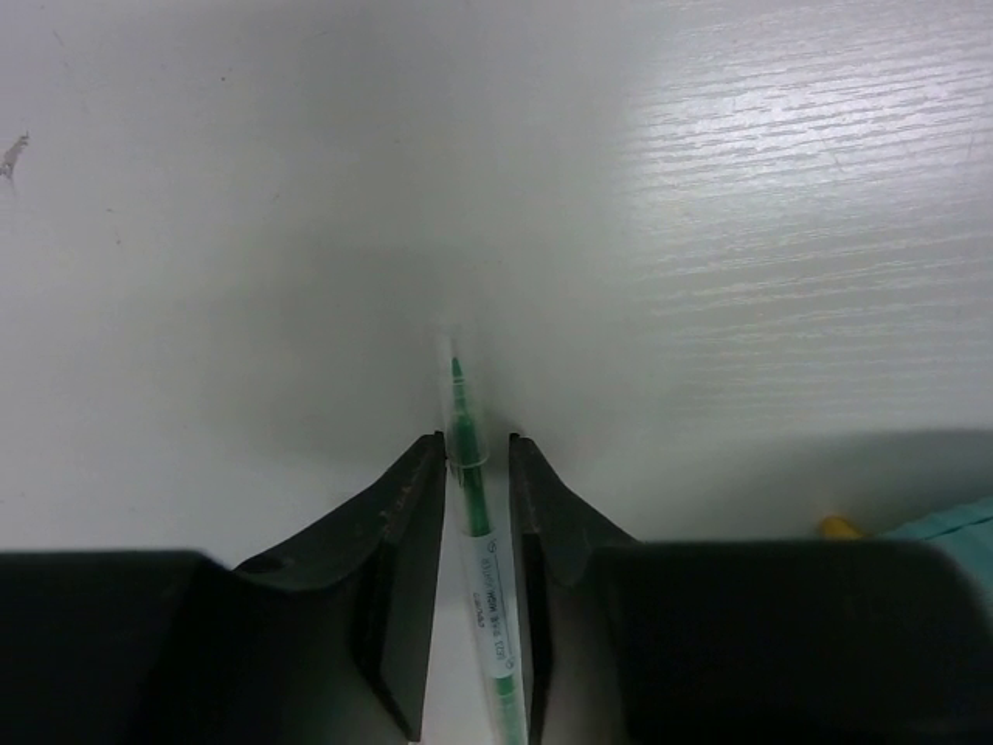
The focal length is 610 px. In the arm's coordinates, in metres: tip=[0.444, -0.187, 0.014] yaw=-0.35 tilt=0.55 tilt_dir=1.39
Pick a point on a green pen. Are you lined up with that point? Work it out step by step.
Green pen: at (467, 443)
Going straight down, the gripper lands at: (475, 446)
Error right in the image ≈ -0.003 m
Error up in the image ≈ 0.001 m
Image right, in the arm's axes = (cos(yaw), sin(yaw)) = (cos(-0.35), sin(-0.35)) = (0.939, -0.343)
Image up, in the arm's axes = (-sin(yaw), cos(yaw)) = (0.343, 0.939)
Move = error right × image right + error up × image up = -0.003 × (0.939, -0.343) + 0.001 × (0.343, 0.939) = (-0.002, 0.002) m
Target = tip + move = (0.444, -0.187) + (-0.002, 0.002) = (0.442, -0.185) m
Distance to move = √((-0.002)² + 0.002²) = 0.003 m
Lined up (within 0.02 m)? 0.003 < 0.02, so yes
